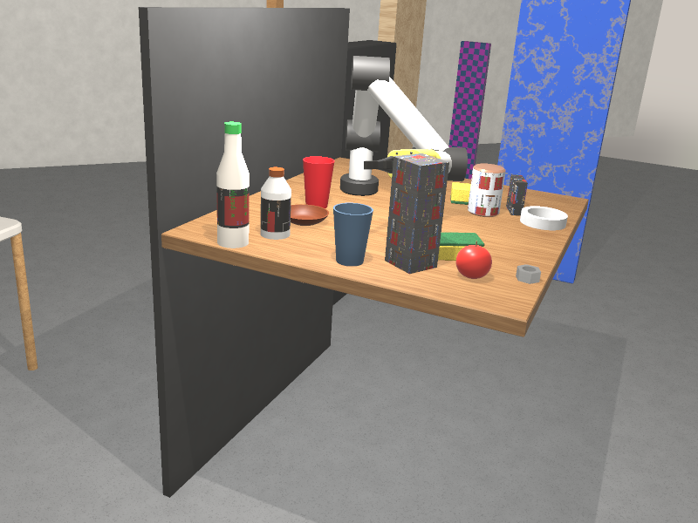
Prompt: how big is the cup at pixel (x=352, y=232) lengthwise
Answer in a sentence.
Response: The longest visible dimension of the cup at pixel (x=352, y=232) is 0.12 metres.

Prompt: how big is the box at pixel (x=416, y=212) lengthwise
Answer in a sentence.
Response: The longest visible dimension of the box at pixel (x=416, y=212) is 0.21 metres.

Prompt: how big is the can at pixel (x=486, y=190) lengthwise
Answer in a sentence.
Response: The longest visible dimension of the can at pixel (x=486, y=190) is 0.12 metres.

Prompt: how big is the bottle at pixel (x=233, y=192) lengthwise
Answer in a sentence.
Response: The longest visible dimension of the bottle at pixel (x=233, y=192) is 0.23 metres.

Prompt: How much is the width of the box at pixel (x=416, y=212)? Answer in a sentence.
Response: Edge to edge, the box at pixel (x=416, y=212) spans 0.10 metres.

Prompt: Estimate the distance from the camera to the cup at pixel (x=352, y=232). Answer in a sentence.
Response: In camera coordinates, the cup at pixel (x=352, y=232) has a depth of 1.22 metres.

